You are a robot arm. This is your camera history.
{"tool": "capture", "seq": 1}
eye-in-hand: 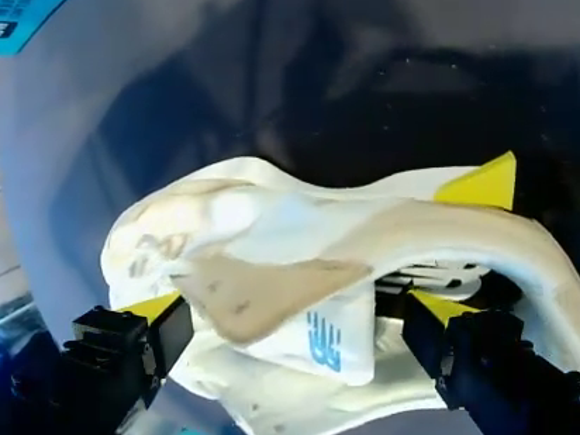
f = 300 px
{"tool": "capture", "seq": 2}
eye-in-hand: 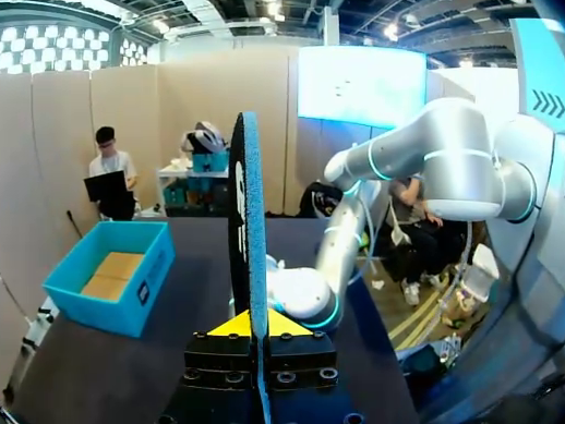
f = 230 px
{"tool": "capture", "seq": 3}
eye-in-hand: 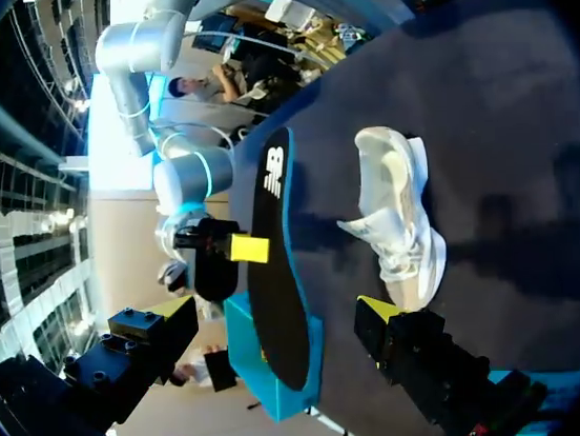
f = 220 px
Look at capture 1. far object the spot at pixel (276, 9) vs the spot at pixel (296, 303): The spot at pixel (276, 9)
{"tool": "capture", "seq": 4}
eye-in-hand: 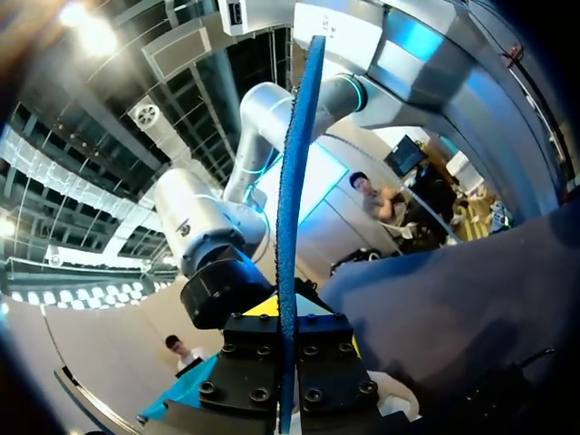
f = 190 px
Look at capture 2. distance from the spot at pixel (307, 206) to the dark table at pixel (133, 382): 164 centimetres
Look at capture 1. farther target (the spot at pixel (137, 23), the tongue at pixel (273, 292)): The spot at pixel (137, 23)
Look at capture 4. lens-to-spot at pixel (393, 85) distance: 31 centimetres
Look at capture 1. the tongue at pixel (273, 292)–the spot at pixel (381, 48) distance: 14 centimetres
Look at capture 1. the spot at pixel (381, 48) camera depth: 14 centimetres
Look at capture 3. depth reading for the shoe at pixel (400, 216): 25 centimetres
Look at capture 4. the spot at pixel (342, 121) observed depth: 256 centimetres
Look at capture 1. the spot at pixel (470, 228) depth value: 8 centimetres
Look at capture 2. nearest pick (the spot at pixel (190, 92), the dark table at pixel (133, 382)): The dark table at pixel (133, 382)
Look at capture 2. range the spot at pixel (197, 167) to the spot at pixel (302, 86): 114 centimetres
